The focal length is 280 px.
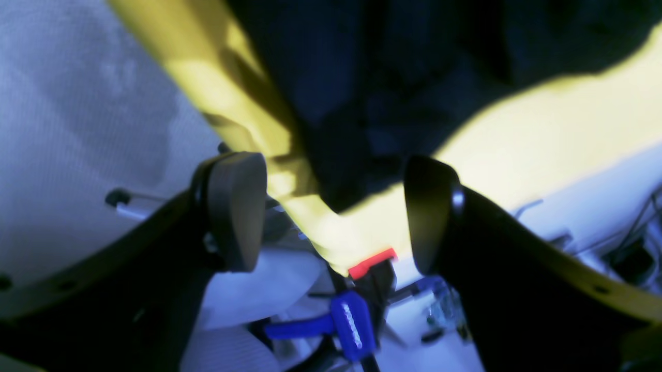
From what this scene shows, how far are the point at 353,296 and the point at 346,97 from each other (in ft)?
0.595

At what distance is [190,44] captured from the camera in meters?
0.111

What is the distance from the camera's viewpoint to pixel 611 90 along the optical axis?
0.197m

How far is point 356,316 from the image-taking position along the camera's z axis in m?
0.249

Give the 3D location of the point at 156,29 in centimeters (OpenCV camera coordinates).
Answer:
(-6.5, -5.8, 10.4)

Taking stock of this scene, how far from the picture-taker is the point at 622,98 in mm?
212

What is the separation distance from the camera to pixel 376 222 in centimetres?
22.6

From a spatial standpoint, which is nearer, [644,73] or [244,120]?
[244,120]

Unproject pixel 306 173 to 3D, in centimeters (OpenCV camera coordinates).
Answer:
(-1.5, -0.7, 16.9)

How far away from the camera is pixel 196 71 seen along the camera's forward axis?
118 millimetres

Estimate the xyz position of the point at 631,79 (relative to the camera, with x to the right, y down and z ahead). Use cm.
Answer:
(21.1, -7.5, 19.5)

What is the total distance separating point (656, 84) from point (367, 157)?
24.2 cm

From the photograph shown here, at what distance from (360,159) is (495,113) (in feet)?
0.301

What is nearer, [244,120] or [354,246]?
[244,120]

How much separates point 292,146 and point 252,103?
0.032m

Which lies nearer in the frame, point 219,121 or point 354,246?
point 219,121

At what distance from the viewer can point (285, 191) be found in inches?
6.83

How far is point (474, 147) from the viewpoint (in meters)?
0.199

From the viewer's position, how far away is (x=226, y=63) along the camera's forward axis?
119 mm

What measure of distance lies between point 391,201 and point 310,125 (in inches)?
3.91

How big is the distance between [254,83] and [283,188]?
6.5 centimetres
